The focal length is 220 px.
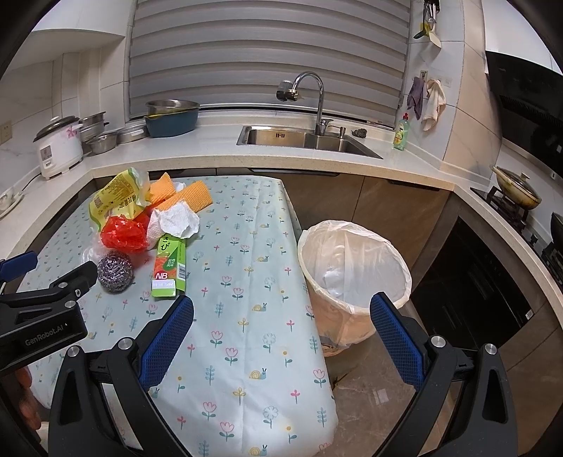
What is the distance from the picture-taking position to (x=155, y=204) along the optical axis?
0.42 meters

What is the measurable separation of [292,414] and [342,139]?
115.4 centimetres

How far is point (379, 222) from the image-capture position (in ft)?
2.84

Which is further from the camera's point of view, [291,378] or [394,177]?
[394,177]

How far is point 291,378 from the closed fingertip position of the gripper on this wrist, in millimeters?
158

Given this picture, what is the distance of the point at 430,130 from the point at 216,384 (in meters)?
1.31

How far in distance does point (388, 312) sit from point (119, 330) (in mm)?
329

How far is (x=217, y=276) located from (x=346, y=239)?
0.32m

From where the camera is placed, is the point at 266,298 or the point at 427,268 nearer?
the point at 266,298

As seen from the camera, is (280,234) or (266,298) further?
(280,234)

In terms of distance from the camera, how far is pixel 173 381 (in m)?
0.19

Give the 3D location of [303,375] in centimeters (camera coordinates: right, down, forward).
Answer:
(2.5, 16.6, 22.1)

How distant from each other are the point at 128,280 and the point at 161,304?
0.08 metres

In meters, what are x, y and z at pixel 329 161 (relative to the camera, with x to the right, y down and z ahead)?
(0.151, -0.242, 0.663)

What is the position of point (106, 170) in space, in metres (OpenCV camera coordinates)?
(-0.625, -0.234, 0.562)

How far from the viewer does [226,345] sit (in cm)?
24.5

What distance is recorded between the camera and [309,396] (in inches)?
7.87

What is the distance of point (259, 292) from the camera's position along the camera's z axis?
12.50 inches

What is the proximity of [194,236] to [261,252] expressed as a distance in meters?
0.14

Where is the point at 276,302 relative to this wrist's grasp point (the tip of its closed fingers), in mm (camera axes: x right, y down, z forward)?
(-10, 59, 176)

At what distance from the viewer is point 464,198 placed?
70.3 centimetres

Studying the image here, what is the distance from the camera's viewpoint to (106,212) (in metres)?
0.34

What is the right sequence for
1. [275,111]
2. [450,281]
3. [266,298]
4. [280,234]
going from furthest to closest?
1. [275,111]
2. [450,281]
3. [280,234]
4. [266,298]

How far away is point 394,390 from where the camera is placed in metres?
0.77

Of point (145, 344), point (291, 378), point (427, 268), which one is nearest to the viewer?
point (145, 344)

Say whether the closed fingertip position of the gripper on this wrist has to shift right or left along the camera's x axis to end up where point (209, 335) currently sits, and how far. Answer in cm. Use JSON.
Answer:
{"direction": "left", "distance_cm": 9.6}

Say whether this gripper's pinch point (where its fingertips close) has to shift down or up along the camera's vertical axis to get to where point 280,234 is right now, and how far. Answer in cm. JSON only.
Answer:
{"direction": "up", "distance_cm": 4.1}
